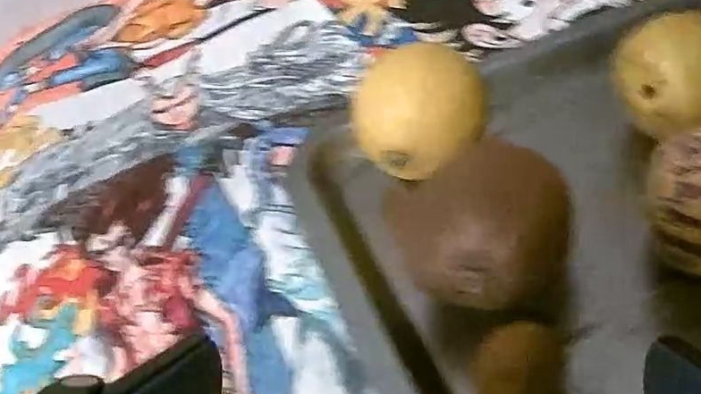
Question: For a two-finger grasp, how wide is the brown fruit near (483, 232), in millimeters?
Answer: 59 millimeters

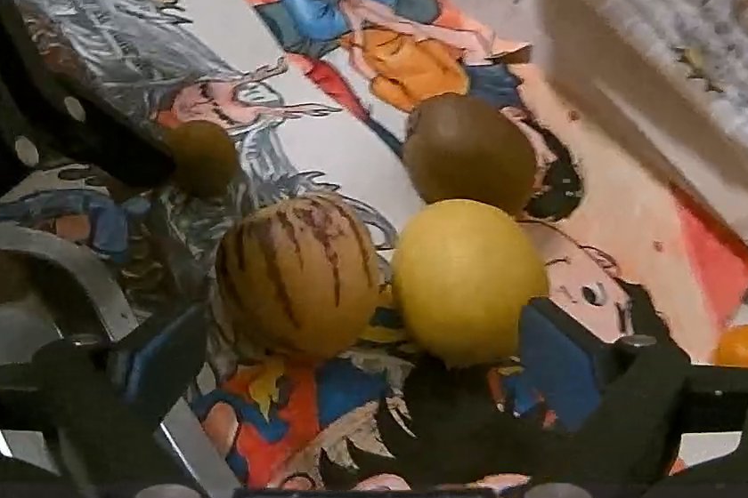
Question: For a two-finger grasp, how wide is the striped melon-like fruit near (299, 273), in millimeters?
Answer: 48 millimeters

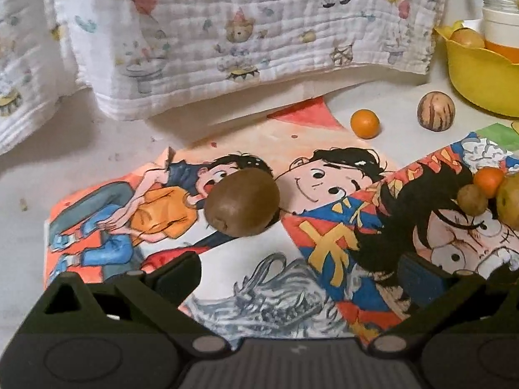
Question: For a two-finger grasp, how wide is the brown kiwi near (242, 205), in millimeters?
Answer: 53 millimeters

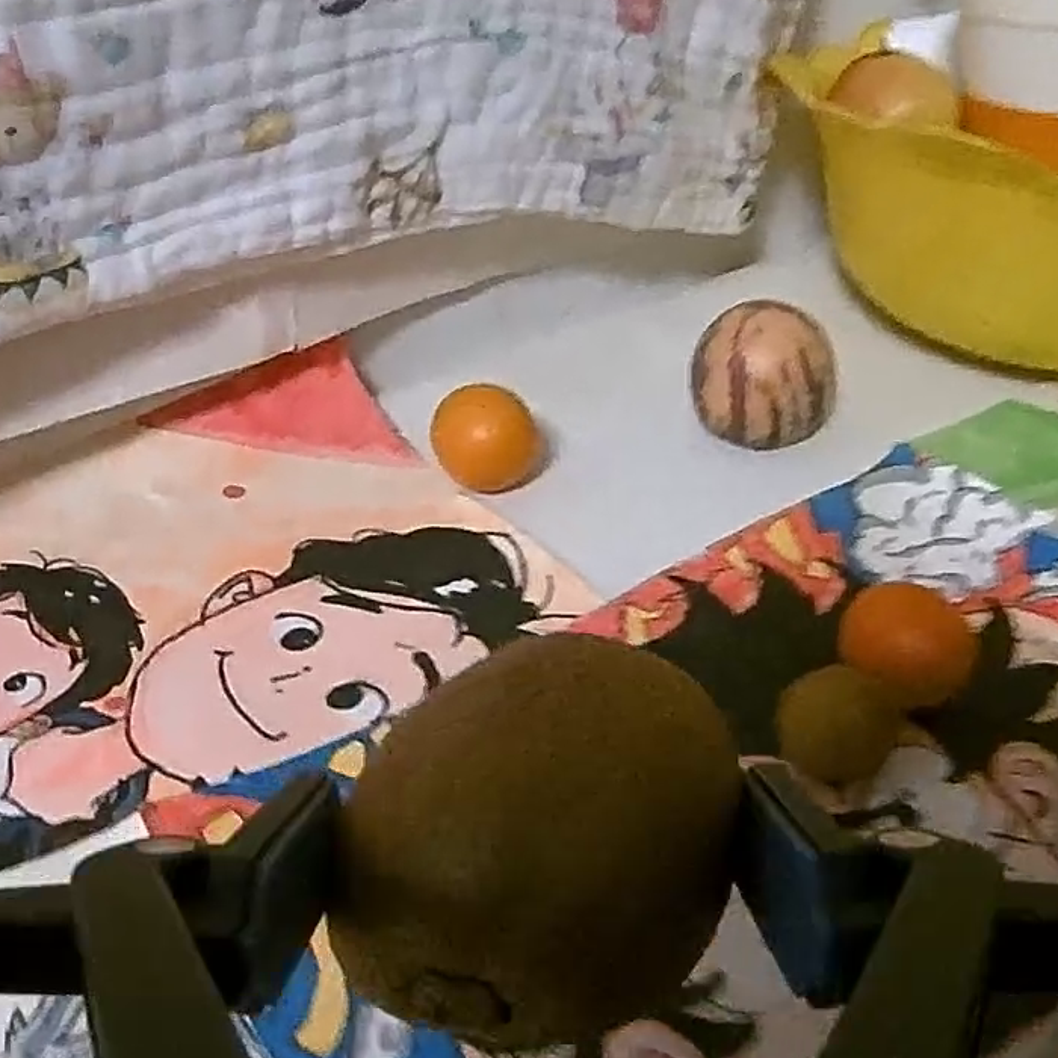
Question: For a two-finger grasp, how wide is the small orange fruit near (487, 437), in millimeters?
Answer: 32 millimeters

